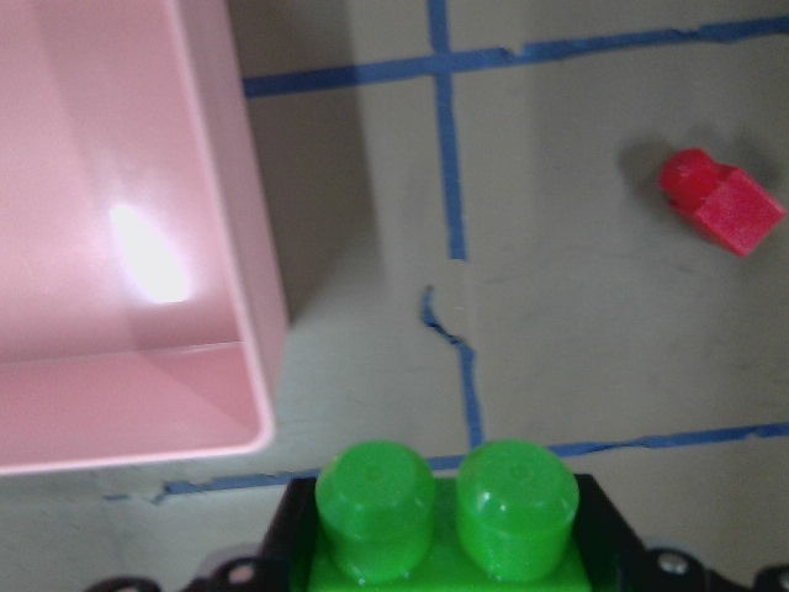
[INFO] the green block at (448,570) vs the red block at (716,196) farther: red block
